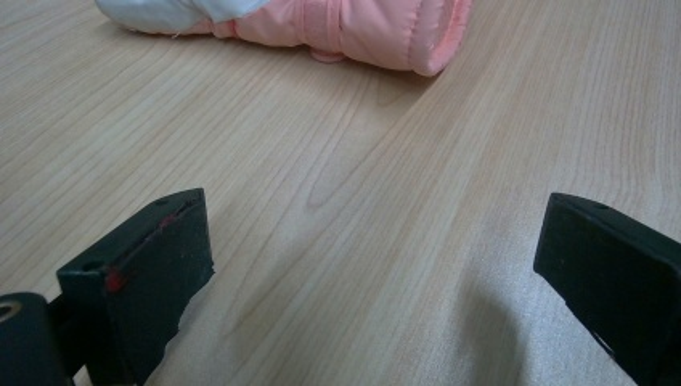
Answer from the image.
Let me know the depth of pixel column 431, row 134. Pixel column 431, row 134 sits about 5.7 in away.
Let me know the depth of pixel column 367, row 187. Pixel column 367, row 187 sits about 5.1 in away.
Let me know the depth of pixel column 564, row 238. Pixel column 564, row 238 sits about 3.1 in away.
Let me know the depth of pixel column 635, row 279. Pixel column 635, row 279 sits about 2.5 in away.
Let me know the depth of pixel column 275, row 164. Pixel column 275, row 164 sits about 5.5 in away.
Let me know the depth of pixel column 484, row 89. Pixel column 484, row 89 sits about 6.2 in away.
